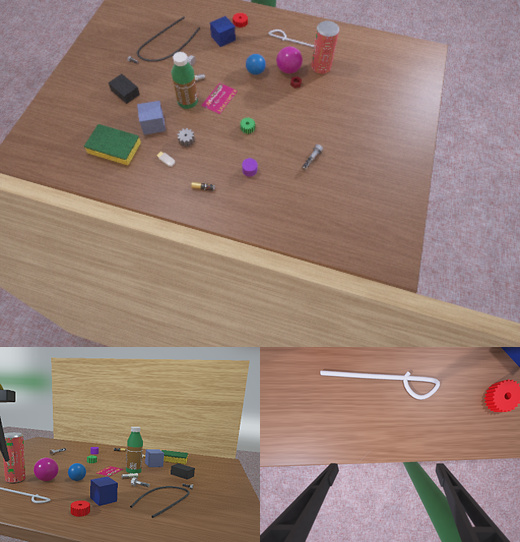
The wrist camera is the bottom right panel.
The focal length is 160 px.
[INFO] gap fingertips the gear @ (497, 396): 7.6 inches
